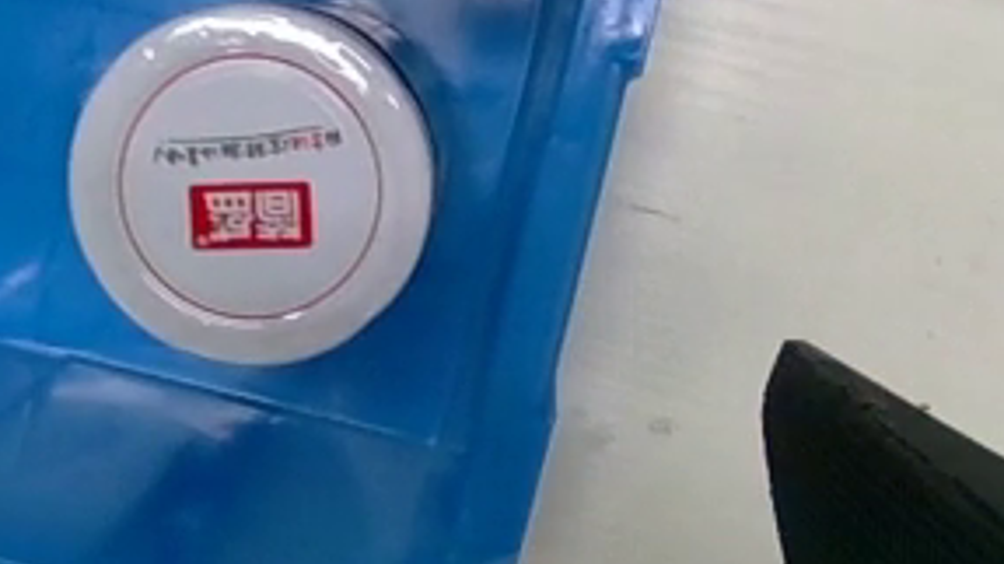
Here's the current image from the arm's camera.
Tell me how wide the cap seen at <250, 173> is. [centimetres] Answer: About 6.1 centimetres.
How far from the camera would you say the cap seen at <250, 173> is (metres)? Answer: Looks like 0.229 metres.
